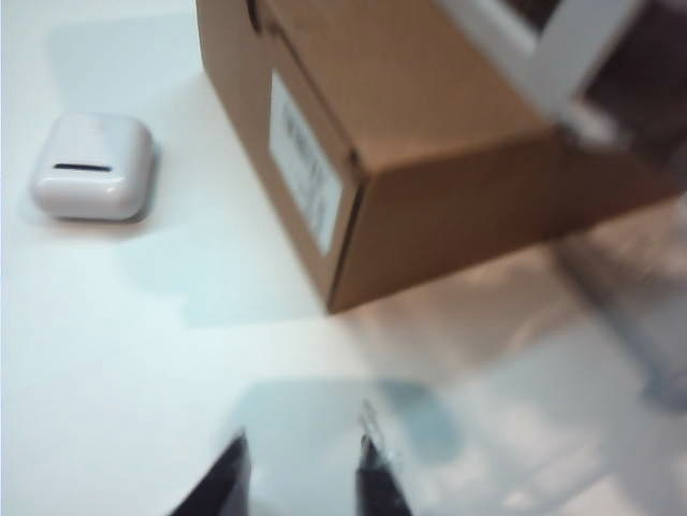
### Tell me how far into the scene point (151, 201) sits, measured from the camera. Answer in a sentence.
From the lens, point (151, 201) is about 22.4 centimeters away.

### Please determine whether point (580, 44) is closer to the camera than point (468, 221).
yes

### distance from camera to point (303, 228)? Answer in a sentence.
Point (303, 228) sits 20.0 centimeters from the camera.

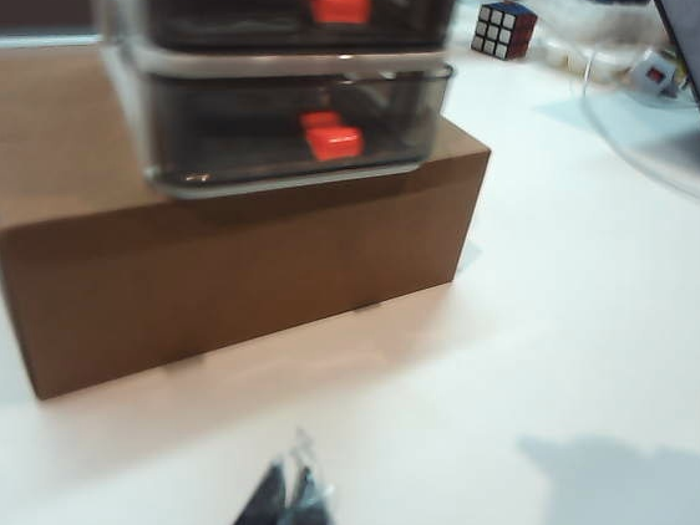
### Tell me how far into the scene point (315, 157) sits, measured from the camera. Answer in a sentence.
From the lens, point (315, 157) is about 24.9 centimeters away.

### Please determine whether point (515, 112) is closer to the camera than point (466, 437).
no

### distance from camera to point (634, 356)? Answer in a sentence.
Point (634, 356) sits 33.2 centimeters from the camera.

